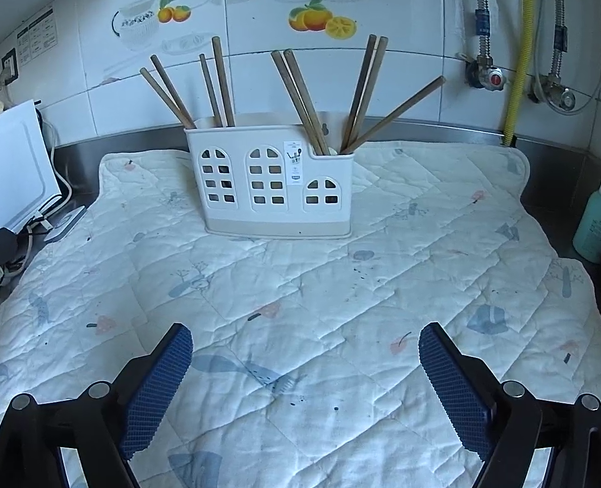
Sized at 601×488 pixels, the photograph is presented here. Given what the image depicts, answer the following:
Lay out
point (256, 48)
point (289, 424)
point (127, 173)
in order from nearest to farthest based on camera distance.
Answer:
point (289, 424), point (256, 48), point (127, 173)

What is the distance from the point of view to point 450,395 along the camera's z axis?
0.077 metres

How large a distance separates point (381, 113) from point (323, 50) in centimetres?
13.2

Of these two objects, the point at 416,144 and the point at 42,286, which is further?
the point at 416,144

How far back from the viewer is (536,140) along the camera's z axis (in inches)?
15.14

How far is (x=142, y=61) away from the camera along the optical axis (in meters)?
0.430

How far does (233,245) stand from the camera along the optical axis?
0.374 meters

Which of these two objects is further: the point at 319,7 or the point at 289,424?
the point at 319,7

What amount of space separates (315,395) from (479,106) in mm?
465

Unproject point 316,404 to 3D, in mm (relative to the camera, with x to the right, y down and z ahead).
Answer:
(12, 118, 207)

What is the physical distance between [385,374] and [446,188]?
336mm

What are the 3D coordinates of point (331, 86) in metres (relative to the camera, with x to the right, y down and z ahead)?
(0.046, -0.239, 0.429)

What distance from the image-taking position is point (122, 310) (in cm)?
28.9

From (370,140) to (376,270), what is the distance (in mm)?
222

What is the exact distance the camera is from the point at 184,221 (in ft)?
1.414

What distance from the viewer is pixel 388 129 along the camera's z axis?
433 mm

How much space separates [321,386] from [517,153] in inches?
17.67

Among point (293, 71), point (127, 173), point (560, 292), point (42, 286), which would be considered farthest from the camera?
point (127, 173)

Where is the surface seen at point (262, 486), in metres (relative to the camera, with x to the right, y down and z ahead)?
(-0.025, 0.158, 0.156)

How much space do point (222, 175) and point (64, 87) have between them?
0.509 metres

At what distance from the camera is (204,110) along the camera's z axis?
478 millimetres

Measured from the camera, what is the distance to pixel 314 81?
42.8 cm

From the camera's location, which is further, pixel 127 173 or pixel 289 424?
pixel 127 173
